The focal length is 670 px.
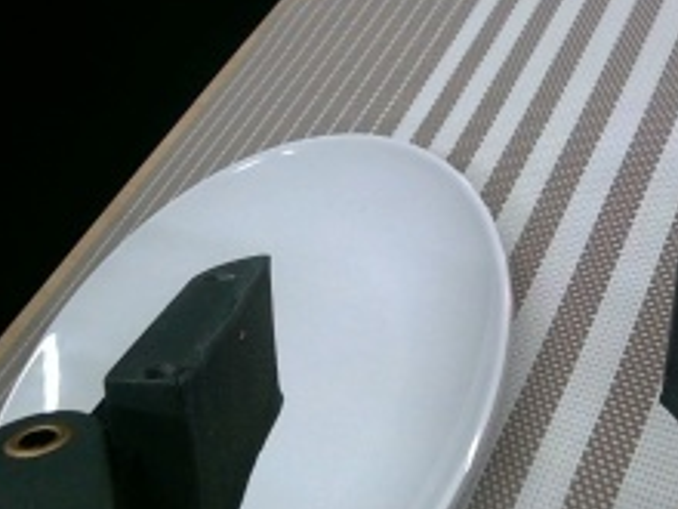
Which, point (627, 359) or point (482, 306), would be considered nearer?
point (627, 359)

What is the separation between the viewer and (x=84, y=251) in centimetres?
35.5

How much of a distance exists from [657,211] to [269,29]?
0.29 m

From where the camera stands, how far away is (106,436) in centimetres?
7.1

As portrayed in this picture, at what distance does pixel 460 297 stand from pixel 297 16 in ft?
0.85

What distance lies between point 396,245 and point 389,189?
0.073 feet

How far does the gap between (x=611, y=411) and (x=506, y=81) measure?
0.15 meters

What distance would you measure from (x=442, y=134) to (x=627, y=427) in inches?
5.63

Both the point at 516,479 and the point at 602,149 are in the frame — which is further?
the point at 602,149

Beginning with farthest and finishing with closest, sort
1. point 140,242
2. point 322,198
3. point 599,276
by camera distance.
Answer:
point 140,242, point 322,198, point 599,276

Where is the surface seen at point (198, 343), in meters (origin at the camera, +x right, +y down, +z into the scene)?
(-0.015, 0.010, 0.077)

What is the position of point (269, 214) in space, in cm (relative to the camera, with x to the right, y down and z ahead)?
(-2.7, -1.6, 27.5)

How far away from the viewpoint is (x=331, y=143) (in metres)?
0.26

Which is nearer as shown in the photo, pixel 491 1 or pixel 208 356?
pixel 208 356

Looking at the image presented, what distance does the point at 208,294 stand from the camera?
3.58 inches

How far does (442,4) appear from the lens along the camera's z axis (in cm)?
32.5

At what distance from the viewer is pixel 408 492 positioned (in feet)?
0.57

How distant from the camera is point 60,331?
283 millimetres

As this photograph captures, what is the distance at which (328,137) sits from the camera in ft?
0.87

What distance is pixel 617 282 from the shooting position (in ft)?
0.59

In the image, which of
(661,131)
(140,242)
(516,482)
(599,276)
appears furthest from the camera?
(140,242)

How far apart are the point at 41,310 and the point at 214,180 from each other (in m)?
0.12

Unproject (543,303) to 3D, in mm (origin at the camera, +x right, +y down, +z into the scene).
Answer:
(60, 14, 190)
